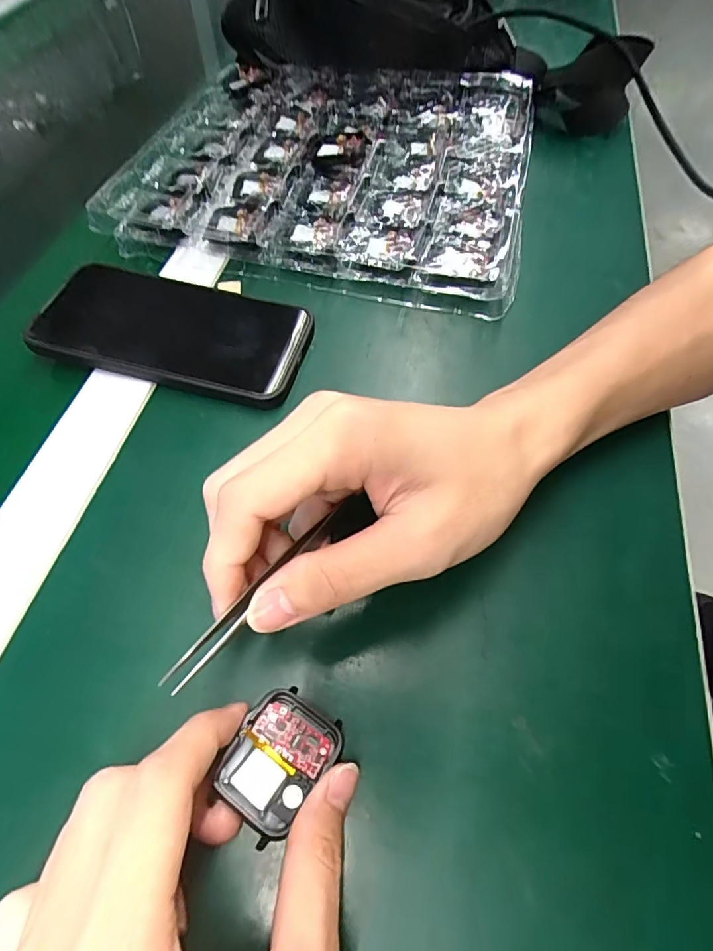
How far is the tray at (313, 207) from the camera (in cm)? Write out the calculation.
Endpoints: (87, 204), (518, 279)
Actual size ≈ 35.1 cm
Apparent size = sqrt((518 - 87)^2 + (279 - 204)^2) = 437 px
Focal length ≈ 500 px
Distance = focal length * actual size / apparent size = 500 * 35.1 / 437 = 40.2 cm
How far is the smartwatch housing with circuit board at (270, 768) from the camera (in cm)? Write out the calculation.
Endpoints: (341, 727), (259, 847)
Actual size ≈ 5.5 cm
Apparent size = sqrt((341 - 259)^2 + (847 - 727)^2) = 145 px
Distance = focal length * actual size / apparent size = 500 * 5.5 / 145 = 19.0 cm
